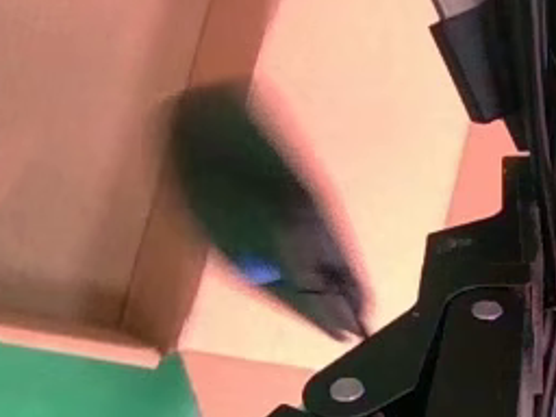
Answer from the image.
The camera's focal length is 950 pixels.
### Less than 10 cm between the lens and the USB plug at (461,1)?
no

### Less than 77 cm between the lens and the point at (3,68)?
yes

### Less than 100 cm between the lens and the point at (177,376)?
yes

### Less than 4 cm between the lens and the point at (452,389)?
no

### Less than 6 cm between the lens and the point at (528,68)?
no

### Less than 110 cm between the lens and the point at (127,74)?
yes

